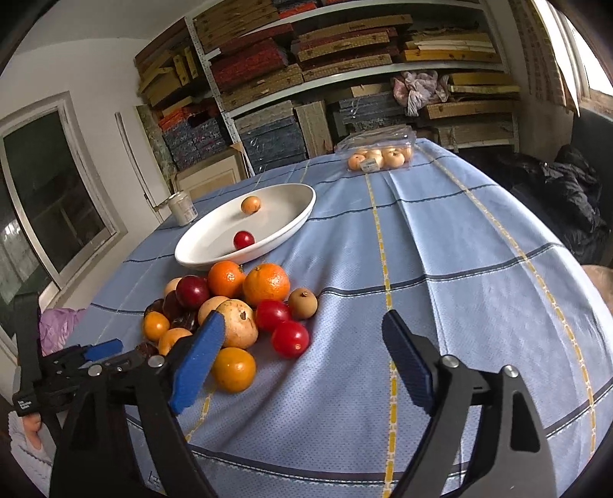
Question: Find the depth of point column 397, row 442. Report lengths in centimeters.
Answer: That's 10.0 centimeters.

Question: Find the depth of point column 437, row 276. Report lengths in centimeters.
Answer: That's 19.5 centimeters.

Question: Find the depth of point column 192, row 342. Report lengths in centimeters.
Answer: That's 8.4 centimeters.

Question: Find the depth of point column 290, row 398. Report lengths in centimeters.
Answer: That's 14.5 centimeters.

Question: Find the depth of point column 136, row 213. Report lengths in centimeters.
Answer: That's 130.1 centimeters.

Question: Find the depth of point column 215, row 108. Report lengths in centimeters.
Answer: That's 141.0 centimeters.

